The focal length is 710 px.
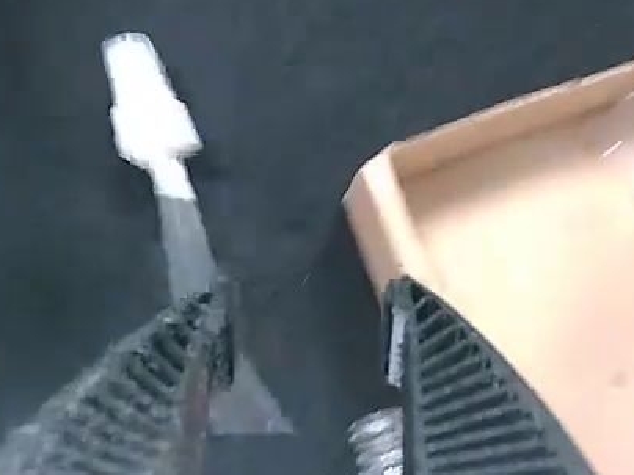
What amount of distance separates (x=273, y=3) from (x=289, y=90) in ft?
0.116

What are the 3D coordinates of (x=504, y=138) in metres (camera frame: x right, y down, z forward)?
(0.072, -0.038, 0.275)

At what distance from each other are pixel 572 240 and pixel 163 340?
0.678ft

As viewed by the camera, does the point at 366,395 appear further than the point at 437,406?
Yes

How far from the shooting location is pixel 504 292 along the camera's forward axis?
10.73 inches

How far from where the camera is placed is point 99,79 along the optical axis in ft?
0.868

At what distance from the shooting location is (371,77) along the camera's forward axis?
276mm

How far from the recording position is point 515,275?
27.4cm

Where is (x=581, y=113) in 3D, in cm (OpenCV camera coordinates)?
(10.2, -4.8, 27.8)

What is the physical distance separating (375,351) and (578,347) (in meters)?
0.077

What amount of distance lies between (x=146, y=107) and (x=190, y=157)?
2.5cm

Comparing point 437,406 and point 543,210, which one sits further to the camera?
point 543,210

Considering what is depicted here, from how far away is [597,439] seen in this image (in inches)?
10.59

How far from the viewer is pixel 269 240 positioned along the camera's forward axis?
0.869ft

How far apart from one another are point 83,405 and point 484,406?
2.14 inches

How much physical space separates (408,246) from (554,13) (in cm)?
13.5

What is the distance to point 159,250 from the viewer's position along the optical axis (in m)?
0.260

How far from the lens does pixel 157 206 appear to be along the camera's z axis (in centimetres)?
26.1

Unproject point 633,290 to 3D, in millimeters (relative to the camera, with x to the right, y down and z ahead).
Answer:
(121, 20, 278)

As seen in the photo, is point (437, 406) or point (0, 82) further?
point (0, 82)

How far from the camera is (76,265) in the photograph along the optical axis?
25.6 cm
